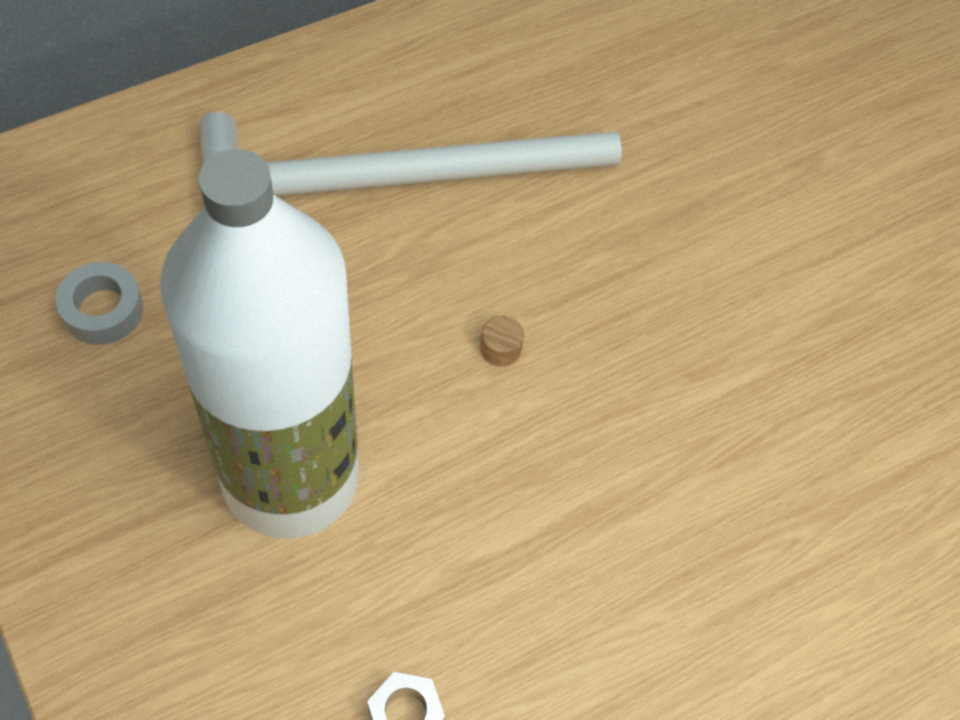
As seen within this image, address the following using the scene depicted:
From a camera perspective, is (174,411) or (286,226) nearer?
(286,226)

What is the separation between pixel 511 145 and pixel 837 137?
0.850 feet

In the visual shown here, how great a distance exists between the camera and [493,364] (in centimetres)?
84.4

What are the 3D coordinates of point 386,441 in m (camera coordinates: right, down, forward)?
(-0.061, 0.053, 0.814)

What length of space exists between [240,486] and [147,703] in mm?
138

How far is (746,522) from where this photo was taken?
80.1 cm

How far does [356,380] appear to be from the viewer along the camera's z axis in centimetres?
83.5

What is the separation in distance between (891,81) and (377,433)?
20.07 inches

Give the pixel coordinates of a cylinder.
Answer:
(501, 341)

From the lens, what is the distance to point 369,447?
31.95 inches

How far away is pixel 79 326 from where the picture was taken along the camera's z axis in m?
0.821

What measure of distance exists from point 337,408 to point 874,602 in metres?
0.365

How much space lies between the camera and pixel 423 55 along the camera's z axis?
0.978 metres

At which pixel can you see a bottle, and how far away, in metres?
[266, 349], 0.574 metres

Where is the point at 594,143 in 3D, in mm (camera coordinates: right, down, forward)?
(84, -159, 913)

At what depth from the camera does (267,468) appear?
685 millimetres

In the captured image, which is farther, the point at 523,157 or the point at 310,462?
the point at 523,157

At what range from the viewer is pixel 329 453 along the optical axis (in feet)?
2.294
